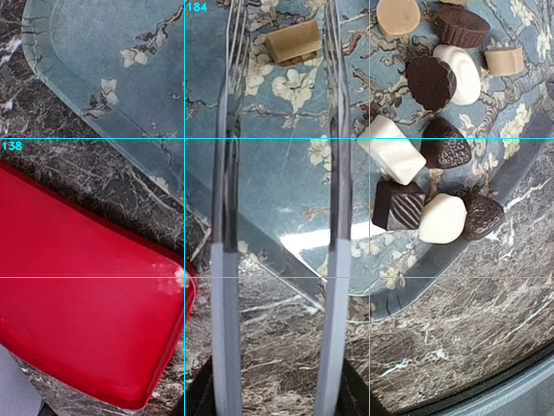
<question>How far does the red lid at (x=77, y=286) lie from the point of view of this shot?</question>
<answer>17.4 cm</answer>
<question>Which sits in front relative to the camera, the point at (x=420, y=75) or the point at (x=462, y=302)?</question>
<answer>the point at (x=420, y=75)</answer>
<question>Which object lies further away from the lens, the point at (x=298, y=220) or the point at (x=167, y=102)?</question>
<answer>the point at (x=298, y=220)</answer>
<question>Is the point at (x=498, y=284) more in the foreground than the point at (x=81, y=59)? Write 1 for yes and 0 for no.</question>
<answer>0</answer>
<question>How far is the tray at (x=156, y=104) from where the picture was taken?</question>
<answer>14.1 cm</answer>
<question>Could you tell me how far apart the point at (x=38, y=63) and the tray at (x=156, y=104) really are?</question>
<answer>7.6 cm</answer>
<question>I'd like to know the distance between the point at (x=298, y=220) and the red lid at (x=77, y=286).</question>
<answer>15.8 cm</answer>
